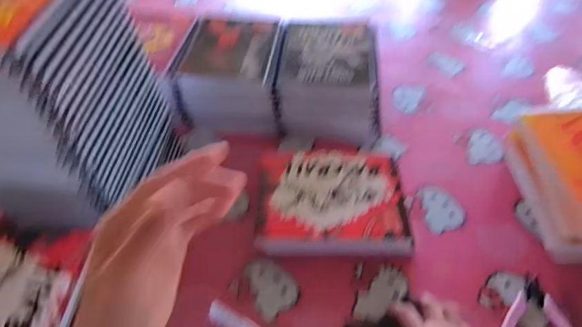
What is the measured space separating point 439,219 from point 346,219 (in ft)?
0.512

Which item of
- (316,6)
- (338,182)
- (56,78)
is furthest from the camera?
(316,6)

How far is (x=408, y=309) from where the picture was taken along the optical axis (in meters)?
0.459

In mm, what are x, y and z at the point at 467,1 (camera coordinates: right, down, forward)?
(468, -428, 1071)

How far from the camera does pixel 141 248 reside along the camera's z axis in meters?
0.219

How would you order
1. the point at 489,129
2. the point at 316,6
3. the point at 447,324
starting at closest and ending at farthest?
the point at 447,324, the point at 489,129, the point at 316,6

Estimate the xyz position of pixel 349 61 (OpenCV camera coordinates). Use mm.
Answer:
(95, -165, 658)

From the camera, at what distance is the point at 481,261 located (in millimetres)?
546

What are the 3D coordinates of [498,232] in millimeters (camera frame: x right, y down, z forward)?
(293, 98, 572)

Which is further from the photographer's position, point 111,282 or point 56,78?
point 56,78

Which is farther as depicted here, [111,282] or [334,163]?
[334,163]

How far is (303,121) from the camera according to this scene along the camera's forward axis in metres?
0.667

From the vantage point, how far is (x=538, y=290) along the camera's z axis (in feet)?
1.676

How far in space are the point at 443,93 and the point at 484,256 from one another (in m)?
0.353

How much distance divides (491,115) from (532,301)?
1.195 feet

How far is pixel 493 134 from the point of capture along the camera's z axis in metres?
0.705

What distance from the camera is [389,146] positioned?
68.6 centimetres

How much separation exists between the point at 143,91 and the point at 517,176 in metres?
0.574

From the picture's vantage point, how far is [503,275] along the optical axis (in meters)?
0.528

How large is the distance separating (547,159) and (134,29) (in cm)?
55.7

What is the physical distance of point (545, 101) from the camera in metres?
0.756

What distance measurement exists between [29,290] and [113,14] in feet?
0.961

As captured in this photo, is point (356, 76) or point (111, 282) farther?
point (356, 76)
